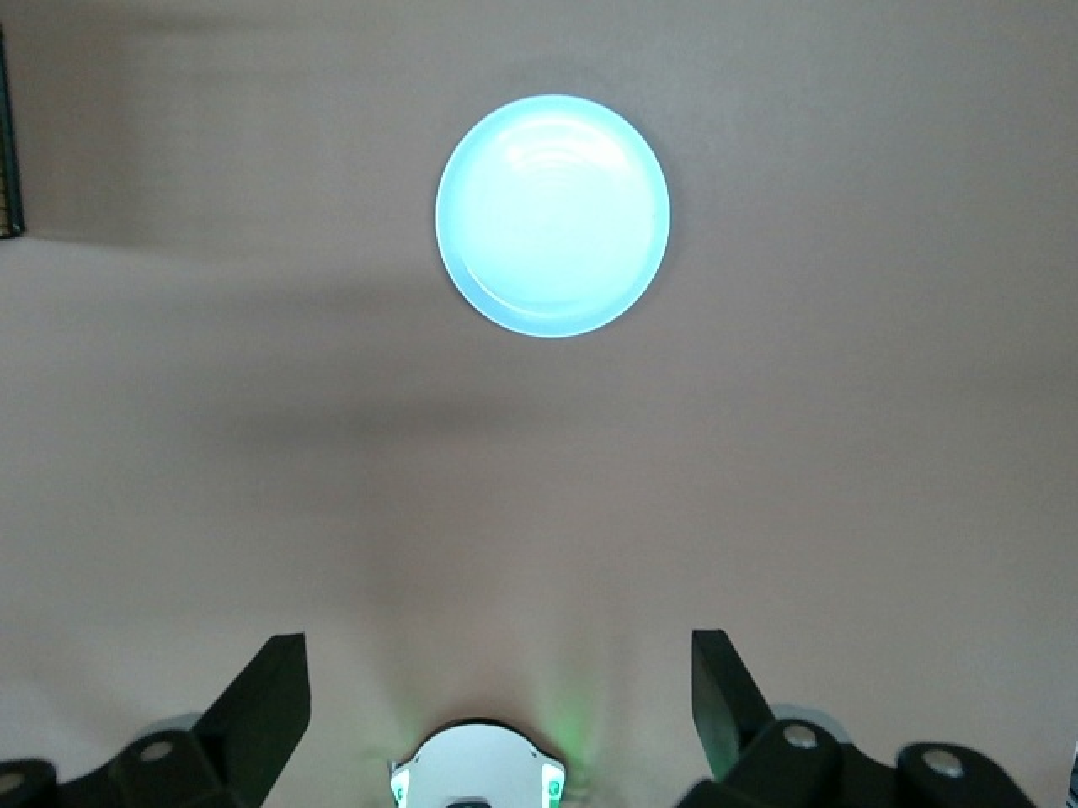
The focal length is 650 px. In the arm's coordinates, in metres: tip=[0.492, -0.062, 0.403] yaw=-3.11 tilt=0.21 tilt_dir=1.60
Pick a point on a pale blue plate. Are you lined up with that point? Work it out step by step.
Pale blue plate: pixel (551, 209)
Spot straight below the gripper: (524, 325)
Error right in the picture ≈ 0.024 m
Error up in the picture ≈ 0.093 m
Picture right, in the arm's axes = (cos(yaw), sin(yaw)) = (cos(-3.11), sin(-3.11)) = (-1.000, -0.032)
Picture up, in the arm's axes = (-sin(yaw), cos(yaw)) = (0.032, -1.000)
Move = error right · picture right + error up · picture up = 0.024 · (-1.000, -0.032) + 0.093 · (0.032, -1.000) = (-0.021, -0.094) m
New position = tip + move = (0.492, -0.062) + (-0.021, -0.094) = (0.471, -0.156) m
Distance to move = √((-0.021)² + (-0.094)²) = 0.096 m
Lined up (within 0.02 m)? 0.096 ≥ 0.02, so no
